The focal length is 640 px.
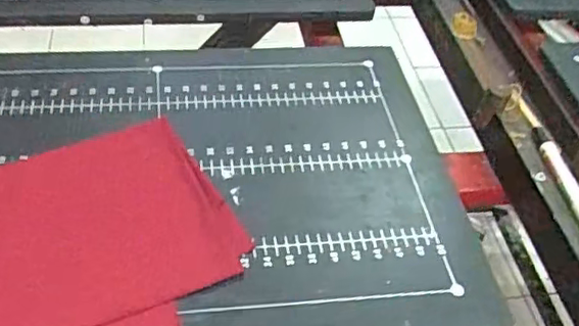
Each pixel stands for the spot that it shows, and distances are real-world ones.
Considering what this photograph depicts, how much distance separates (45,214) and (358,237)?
0.29 meters

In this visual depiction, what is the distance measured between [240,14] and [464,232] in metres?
0.44

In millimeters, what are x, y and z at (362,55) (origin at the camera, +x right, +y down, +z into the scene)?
(89, -132, 791)

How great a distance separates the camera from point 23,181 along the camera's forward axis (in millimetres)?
606

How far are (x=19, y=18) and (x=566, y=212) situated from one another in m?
0.69

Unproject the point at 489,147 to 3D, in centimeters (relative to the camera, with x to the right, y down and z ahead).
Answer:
(21.8, -1.7, 70.1)

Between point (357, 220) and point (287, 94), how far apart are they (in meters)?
0.19

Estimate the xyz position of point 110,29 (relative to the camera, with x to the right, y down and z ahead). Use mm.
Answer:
(-235, -176, 838)

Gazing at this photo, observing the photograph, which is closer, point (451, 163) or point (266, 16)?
point (451, 163)

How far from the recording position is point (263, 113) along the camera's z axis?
701mm

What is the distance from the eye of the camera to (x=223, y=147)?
0.67 meters

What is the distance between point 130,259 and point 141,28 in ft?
1.23

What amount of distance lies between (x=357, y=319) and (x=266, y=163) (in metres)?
0.19

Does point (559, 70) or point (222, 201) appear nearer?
point (222, 201)

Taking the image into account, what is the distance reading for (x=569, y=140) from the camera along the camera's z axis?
2.356ft

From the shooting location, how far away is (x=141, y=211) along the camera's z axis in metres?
0.60

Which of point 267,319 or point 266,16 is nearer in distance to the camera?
point 267,319

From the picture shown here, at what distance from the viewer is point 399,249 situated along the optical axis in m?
0.59

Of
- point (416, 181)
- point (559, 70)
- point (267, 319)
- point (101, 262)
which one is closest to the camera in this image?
point (267, 319)

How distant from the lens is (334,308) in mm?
534

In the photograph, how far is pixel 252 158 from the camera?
2.129 ft

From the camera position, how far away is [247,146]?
66.5cm

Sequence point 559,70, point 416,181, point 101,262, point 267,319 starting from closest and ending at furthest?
point 267,319, point 101,262, point 416,181, point 559,70
